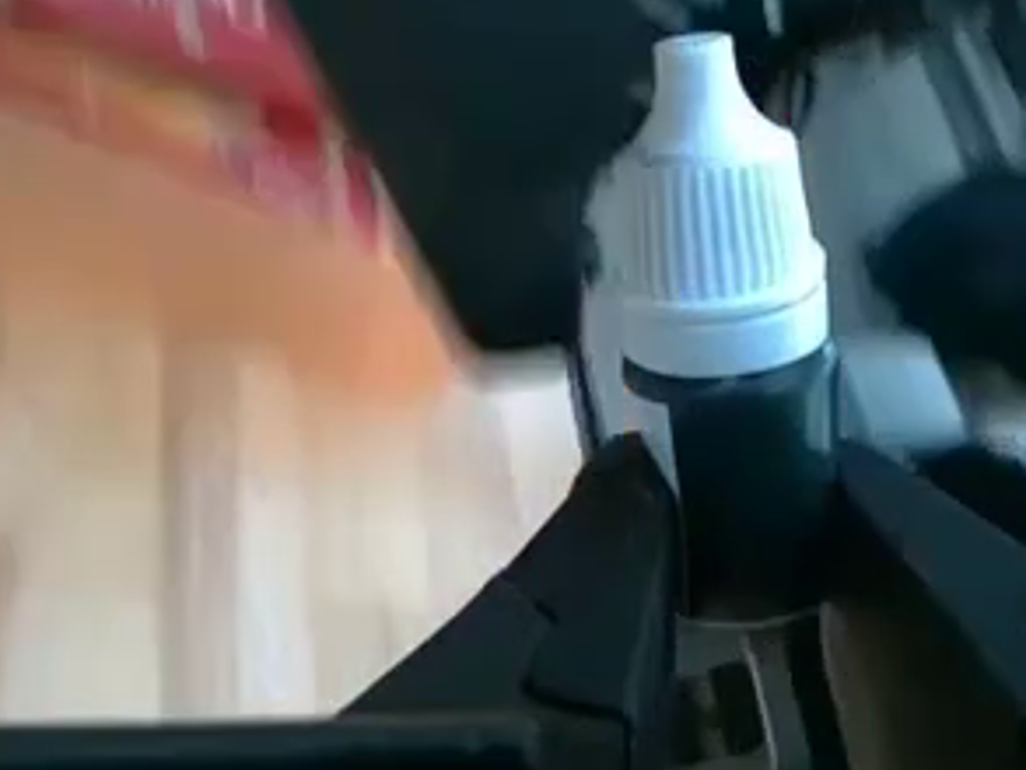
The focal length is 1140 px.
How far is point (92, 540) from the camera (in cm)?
26.9
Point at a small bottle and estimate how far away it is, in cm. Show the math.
Location: (712, 260)
Edges: (688, 36), (746, 621)
Apparent span = √((746 - 688)² + (621 - 36)²) = 588 px
Real span ≈ 4.9 cm
Depth = focal length · real span / apparent span = 1140 · 4.9 / 588 = 9.5 cm
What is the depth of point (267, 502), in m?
0.315
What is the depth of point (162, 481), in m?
0.291
